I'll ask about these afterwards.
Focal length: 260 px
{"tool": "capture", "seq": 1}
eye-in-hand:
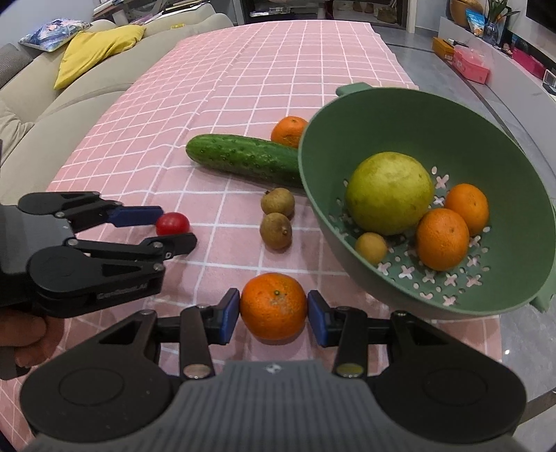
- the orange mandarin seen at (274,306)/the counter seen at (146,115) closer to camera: The orange mandarin.
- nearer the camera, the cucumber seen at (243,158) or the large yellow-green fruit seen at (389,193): The large yellow-green fruit.
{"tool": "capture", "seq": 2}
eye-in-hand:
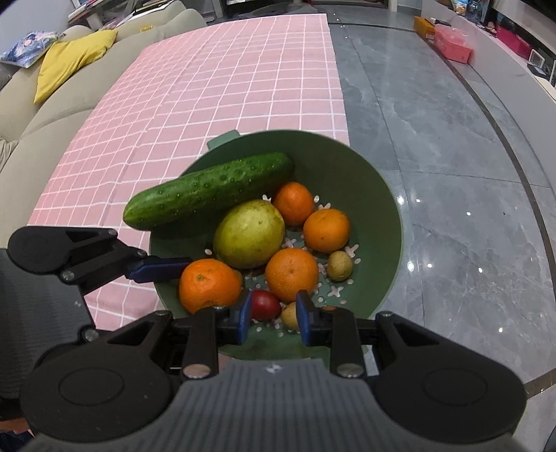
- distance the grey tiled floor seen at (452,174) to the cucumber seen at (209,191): 88.4 cm.
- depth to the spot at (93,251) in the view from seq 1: 13.4 cm.
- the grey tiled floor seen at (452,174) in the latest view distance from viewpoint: 74.0 cm.
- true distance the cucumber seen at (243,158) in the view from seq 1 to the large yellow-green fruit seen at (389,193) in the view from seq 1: 13.2 cm.
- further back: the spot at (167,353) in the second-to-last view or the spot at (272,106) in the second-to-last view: The spot at (272,106) in the second-to-last view.
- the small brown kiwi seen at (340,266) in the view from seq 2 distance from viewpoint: 22.2 cm.
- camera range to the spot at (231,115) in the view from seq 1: 32.9 cm.
